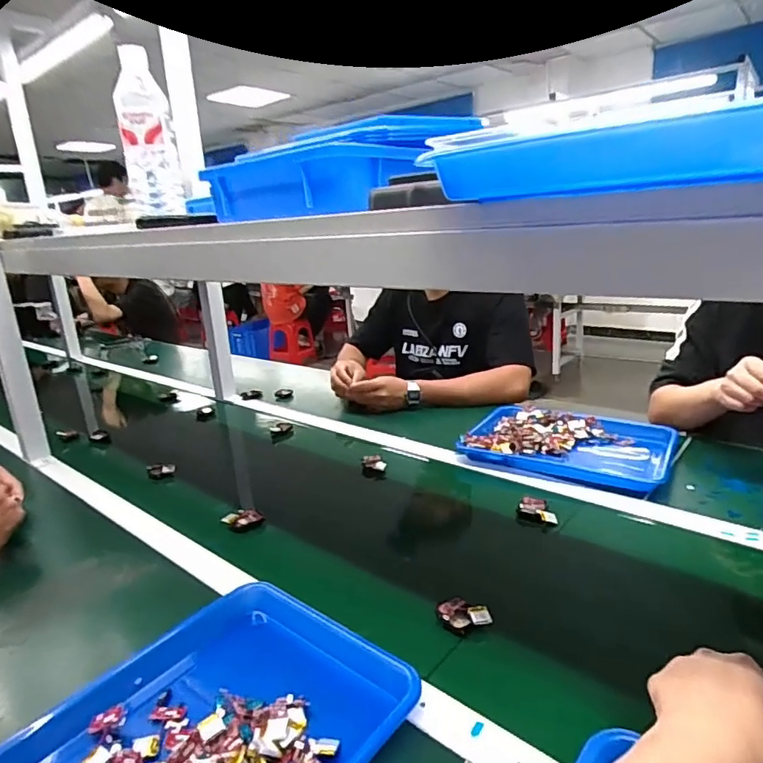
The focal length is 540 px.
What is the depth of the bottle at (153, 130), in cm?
71.3
